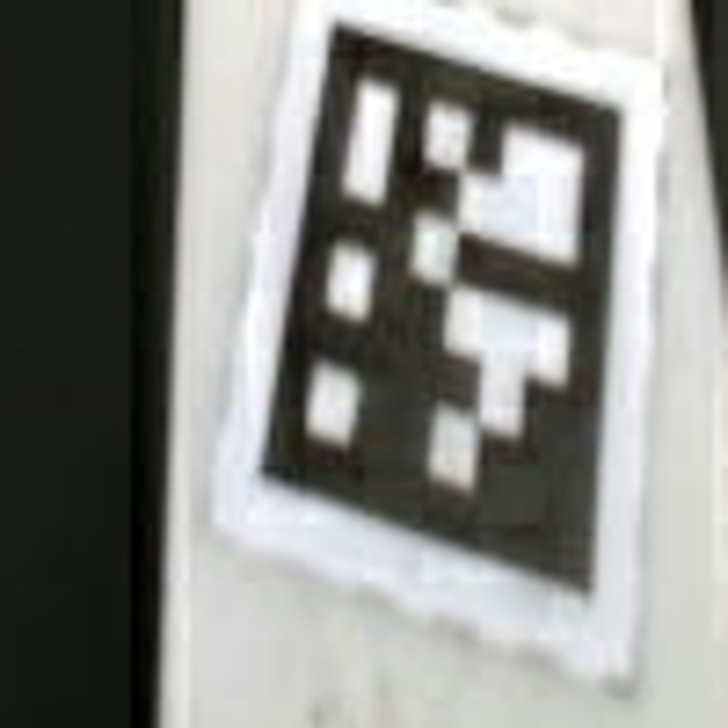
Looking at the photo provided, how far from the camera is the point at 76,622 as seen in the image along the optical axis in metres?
0.118

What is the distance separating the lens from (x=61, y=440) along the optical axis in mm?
123

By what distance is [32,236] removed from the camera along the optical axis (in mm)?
129

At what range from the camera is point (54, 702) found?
0.379 feet

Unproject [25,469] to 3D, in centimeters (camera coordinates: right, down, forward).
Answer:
(-3.6, 0.6, 12.2)

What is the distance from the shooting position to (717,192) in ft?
0.418

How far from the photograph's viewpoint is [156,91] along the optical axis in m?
0.134

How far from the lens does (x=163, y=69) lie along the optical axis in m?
0.135

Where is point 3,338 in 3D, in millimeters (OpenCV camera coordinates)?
(-39, -2, 126)

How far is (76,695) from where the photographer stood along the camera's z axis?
0.116 m

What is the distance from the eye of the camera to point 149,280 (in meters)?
0.127
